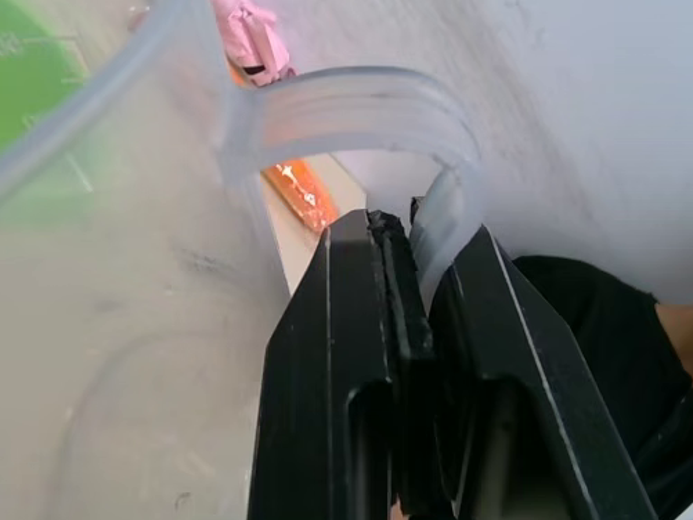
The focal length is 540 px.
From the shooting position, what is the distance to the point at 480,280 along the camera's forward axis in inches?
2.60

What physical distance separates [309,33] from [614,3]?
0.303 m

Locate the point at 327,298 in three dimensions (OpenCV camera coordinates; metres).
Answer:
(-0.002, 0.004, 0.065)

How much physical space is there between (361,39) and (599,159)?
34.0 centimetres

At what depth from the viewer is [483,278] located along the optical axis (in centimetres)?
6.6

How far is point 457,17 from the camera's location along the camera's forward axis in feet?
1.734

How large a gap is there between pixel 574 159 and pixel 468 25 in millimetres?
233

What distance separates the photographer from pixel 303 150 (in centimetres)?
6.7

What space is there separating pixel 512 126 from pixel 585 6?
14.4 cm

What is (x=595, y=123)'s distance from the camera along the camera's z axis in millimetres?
621

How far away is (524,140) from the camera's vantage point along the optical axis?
2.079 ft

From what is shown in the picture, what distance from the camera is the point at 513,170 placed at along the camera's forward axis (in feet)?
2.188

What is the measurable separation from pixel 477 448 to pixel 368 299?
0.021 metres

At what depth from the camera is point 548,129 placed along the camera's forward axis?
2.047ft

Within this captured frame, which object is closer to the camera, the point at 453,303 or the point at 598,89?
the point at 453,303

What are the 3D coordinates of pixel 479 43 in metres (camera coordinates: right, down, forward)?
(0.136, -0.222, 0.546)

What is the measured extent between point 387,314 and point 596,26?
585 mm

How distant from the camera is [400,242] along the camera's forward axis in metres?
0.073

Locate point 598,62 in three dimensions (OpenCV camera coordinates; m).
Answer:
(0.268, -0.209, 0.563)

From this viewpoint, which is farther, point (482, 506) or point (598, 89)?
point (598, 89)
